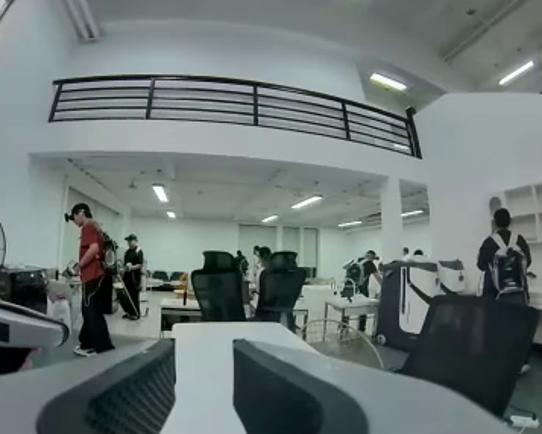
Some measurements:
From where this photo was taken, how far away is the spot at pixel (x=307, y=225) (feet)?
20.7 feet

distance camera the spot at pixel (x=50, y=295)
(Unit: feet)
6.6 feet

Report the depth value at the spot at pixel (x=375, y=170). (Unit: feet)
12.0 feet

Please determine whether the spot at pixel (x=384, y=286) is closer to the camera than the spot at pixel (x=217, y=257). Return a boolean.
False

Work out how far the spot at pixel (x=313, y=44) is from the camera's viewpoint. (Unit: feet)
13.1 feet

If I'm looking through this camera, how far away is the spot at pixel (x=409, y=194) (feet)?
18.1 feet

